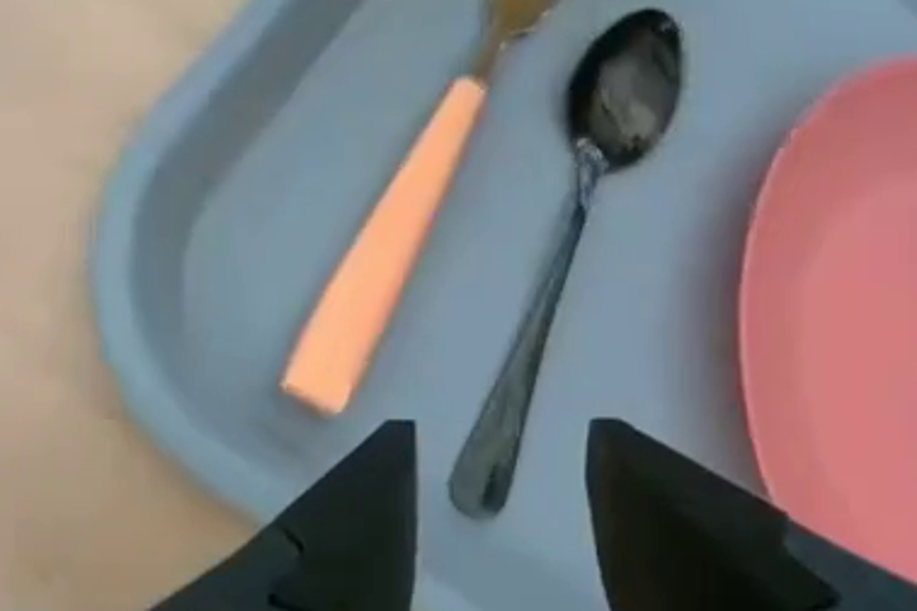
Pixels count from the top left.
Give a pixel on the dark spoon, and its distance along the optical axis in centimetres.
=> x=576, y=236, 25.2 cm
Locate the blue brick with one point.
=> Not in view.
